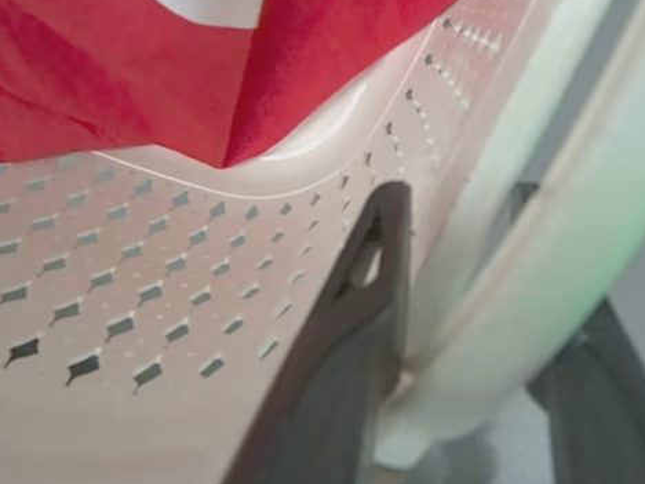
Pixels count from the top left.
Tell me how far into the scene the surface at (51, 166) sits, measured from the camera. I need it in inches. around 9.7 inches
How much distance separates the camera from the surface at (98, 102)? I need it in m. around 0.231 meters
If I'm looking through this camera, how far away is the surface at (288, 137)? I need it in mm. around 258 millimeters
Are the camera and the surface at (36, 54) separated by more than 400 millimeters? no
